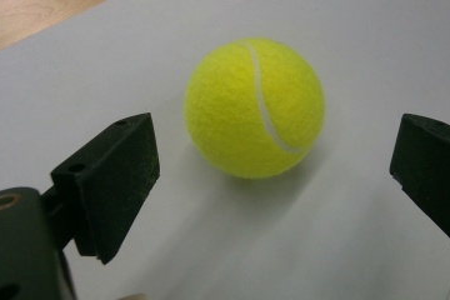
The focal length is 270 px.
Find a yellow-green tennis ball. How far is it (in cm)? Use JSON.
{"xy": [254, 105], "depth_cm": 10.1}
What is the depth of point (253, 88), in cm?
10.1
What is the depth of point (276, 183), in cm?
15.0
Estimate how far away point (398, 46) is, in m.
0.215
